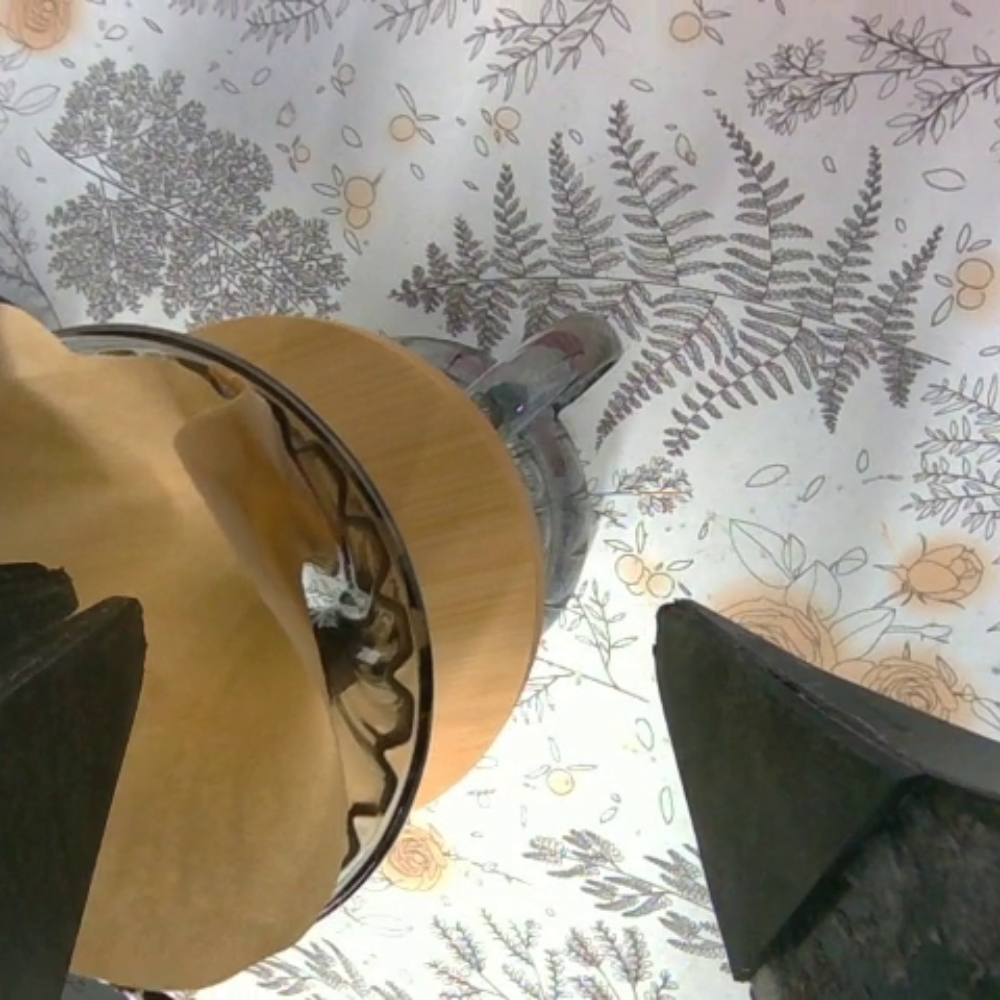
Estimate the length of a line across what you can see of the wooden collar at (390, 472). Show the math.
Real size ≈ 9.3 cm
Opposite edges: (320, 321), (506, 720)
Size in pixels = √((506 - 320)² + (720 - 321)²) = 440 px
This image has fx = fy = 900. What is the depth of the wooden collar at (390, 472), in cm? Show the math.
Distance = focal length · real size / size in pixels = 900 · 9.3 / 440 = 19.0 cm
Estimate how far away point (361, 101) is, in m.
0.29
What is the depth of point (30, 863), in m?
0.11
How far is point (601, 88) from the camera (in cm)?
26.6
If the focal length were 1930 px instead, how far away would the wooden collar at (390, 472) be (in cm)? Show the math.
Distance = focal length · real size / size in pixels = 1930 · 9.3 / 440 = 40.8 cm
